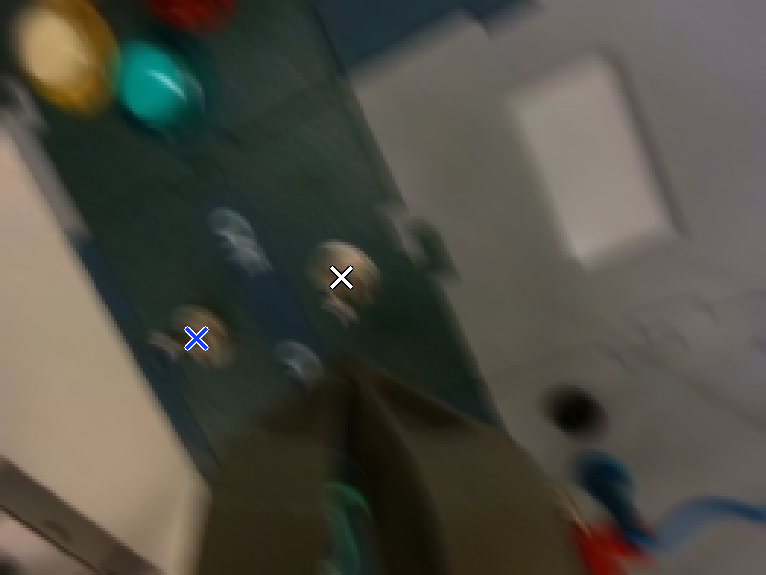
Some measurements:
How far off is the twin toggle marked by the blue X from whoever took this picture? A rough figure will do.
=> 17 cm
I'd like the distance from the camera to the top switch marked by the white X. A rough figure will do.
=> 16 cm
